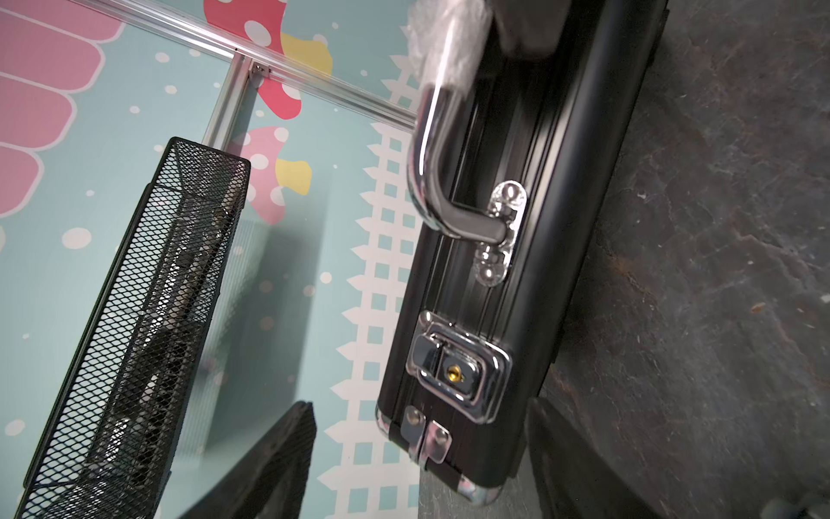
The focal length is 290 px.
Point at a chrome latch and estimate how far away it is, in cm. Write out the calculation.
Pixel: (456, 364)
Edge pixels: (410, 345), (503, 393)
Size in pixels = √((503 - 410)² + (393 - 345)²) = 105 px
True size ≈ 4.0 cm
Distance from the camera = focal length × true size / size in pixels = 290 × 4.0 / 105 = 11.0 cm
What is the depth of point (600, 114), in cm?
9.6
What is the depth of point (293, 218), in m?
0.558
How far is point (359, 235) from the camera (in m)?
0.601
